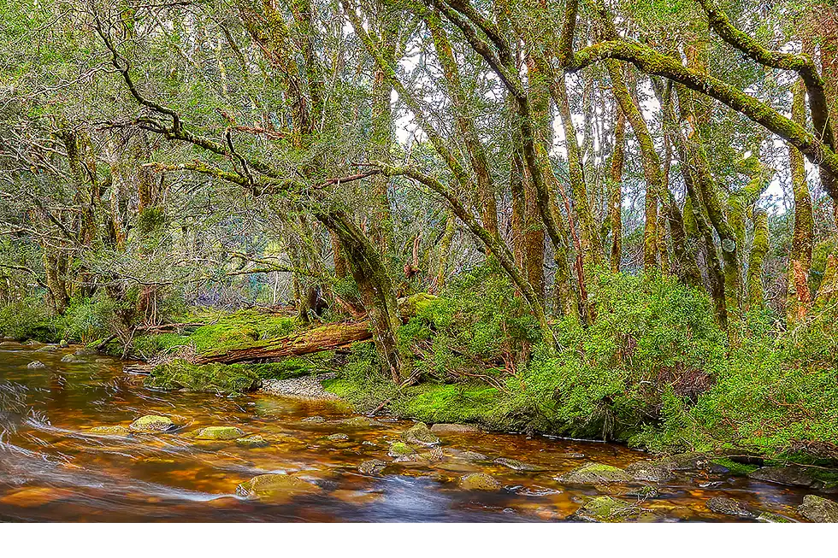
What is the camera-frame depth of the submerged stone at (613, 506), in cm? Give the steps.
Edge pixels: (582, 504), (640, 516)
Actual size across the view ≈ 34.9 cm
Apparent size = √((640 − 582)² + (516 − 504)²) = 59 px
Focal length ≈ 690 px
Depth = focal length × actual size / apparent size = 690 × 34.9 / 59 = 408.2 cm
